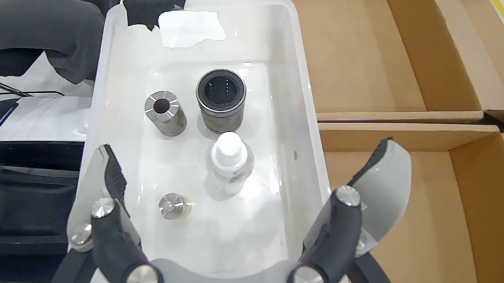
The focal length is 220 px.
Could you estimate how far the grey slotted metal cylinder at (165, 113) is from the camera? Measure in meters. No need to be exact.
Approximately 0.24 meters.
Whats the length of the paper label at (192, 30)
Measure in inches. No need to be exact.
Roughly 3 inches at its longest.
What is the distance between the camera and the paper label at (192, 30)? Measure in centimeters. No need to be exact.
Approximately 26 centimeters.
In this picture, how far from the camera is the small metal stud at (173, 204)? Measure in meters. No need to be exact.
Close to 0.21 meters.
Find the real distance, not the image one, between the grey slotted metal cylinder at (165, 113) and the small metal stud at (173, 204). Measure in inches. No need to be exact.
My estimate is 4 inches.
